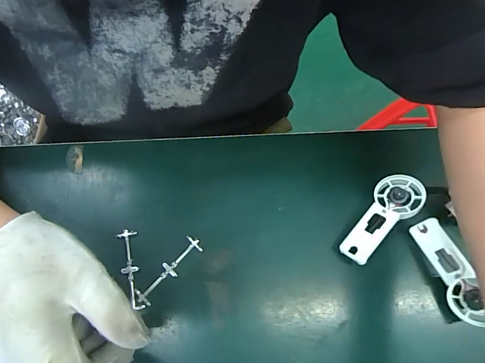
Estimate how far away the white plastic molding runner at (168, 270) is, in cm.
28.7
